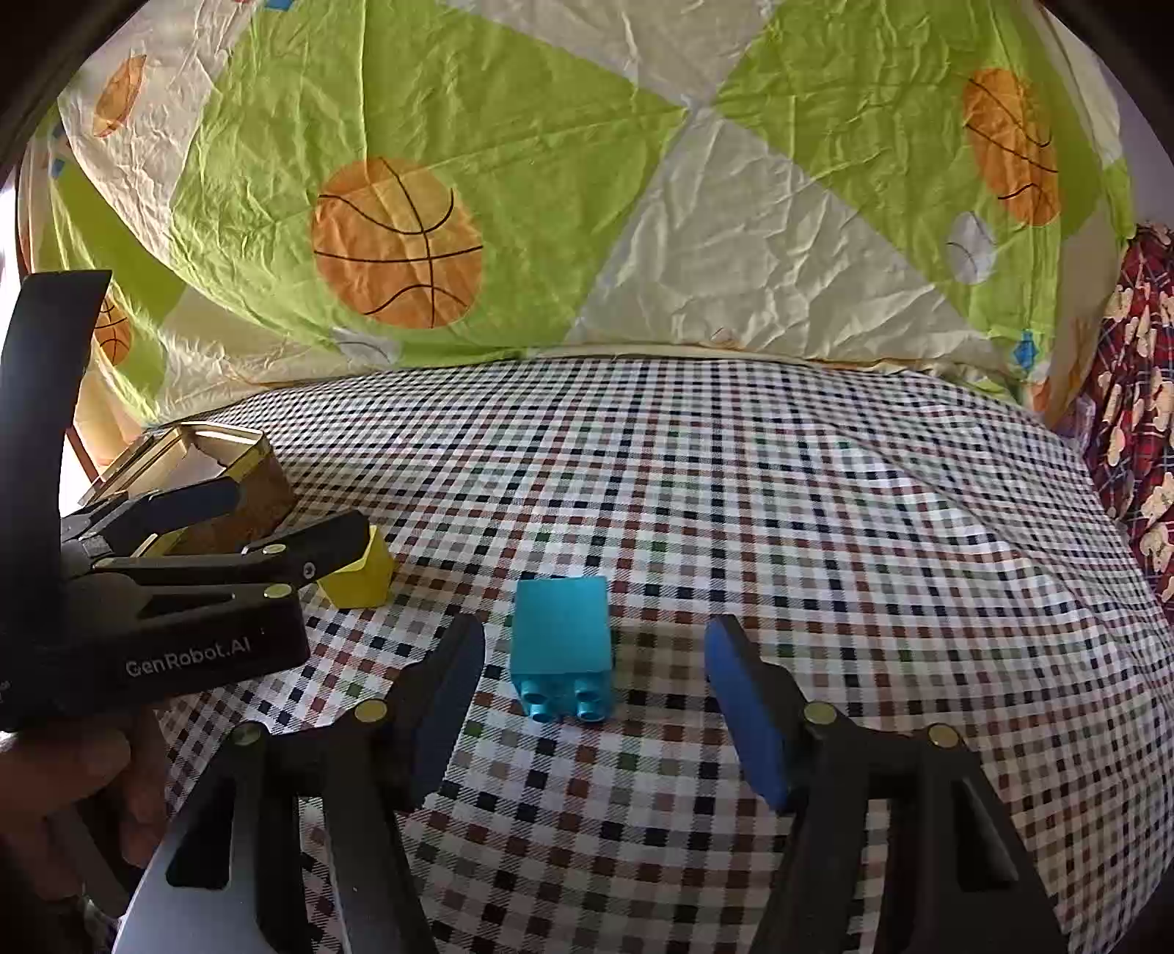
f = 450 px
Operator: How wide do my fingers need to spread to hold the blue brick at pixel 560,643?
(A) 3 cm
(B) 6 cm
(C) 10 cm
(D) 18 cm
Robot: A
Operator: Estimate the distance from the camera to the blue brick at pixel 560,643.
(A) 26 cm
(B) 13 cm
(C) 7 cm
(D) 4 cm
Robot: B
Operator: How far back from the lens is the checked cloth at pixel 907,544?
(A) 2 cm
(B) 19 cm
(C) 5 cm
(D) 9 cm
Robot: B
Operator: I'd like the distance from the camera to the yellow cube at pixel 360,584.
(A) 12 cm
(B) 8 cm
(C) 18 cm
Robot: C
